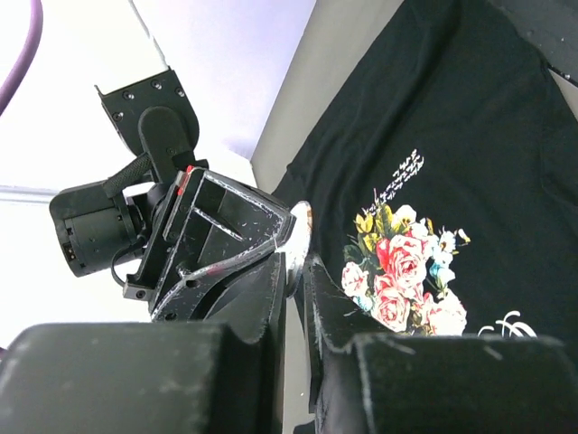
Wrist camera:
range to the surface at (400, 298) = 17.1 inches
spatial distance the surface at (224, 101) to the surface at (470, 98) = 22.3 inches
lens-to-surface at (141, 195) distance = 11.8 inches
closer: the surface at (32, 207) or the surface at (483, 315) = the surface at (483, 315)
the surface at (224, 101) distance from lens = 31.3 inches
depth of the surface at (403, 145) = 17.5 inches
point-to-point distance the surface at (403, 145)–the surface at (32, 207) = 32.0 inches
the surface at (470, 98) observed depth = 14.4 inches
